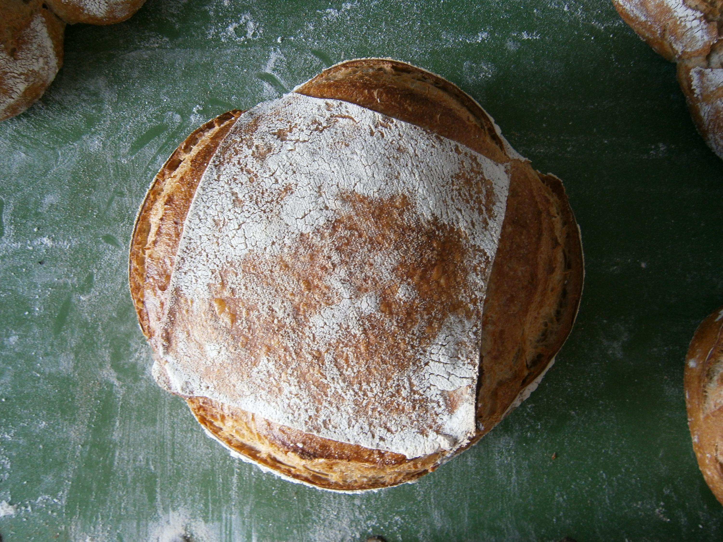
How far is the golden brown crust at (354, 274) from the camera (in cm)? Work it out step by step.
Endpoints: (128, 274), (584, 274)
True size ≈ 29.0 cm
Size in pixels = 584 − 128 = 456 px
Focal length ≈ 540 px
Depth = focal length × true size / size in pixels = 540 × 29.0 / 456 = 34.3 cm
